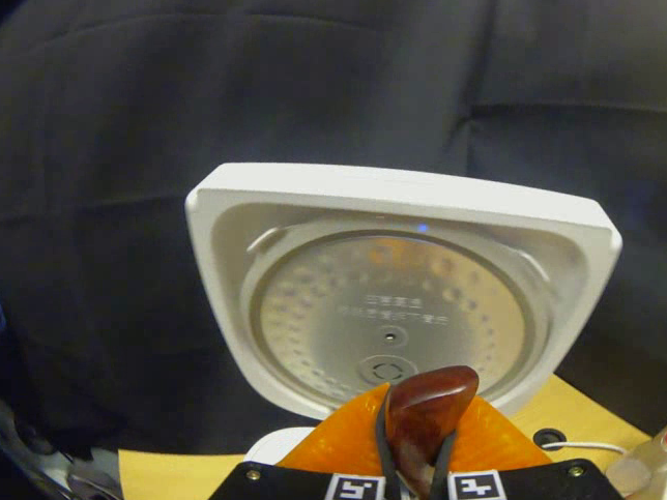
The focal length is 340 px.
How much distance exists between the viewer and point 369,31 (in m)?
0.554

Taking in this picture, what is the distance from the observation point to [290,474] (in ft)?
0.222

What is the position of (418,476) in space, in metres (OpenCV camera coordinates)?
(0.022, 0.086, 0.083)

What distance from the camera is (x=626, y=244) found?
343mm

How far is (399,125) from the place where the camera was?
61.0 cm

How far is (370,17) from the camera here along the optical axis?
54.1 centimetres

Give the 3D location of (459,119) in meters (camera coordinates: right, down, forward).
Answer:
(0.216, -0.270, 0.525)

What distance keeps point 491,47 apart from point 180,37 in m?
0.598

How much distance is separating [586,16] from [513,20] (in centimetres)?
14.6

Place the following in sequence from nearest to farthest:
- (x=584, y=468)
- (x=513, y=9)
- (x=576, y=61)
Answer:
(x=584, y=468), (x=576, y=61), (x=513, y=9)

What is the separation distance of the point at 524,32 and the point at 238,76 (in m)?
0.536

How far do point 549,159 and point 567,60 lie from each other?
21.2 centimetres

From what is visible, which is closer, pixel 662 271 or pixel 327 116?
pixel 662 271

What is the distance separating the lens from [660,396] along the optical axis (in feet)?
0.954

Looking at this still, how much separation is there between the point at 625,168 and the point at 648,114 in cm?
11.5

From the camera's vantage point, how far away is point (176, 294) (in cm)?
59.1

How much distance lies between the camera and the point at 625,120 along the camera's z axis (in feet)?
1.033

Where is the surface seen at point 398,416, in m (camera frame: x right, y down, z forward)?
(0.016, 0.057, 0.087)

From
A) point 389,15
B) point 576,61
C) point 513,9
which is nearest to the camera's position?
point 576,61

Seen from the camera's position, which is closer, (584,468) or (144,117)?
(584,468)

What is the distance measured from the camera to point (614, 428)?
1.105ft

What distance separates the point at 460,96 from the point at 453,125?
6.6 cm
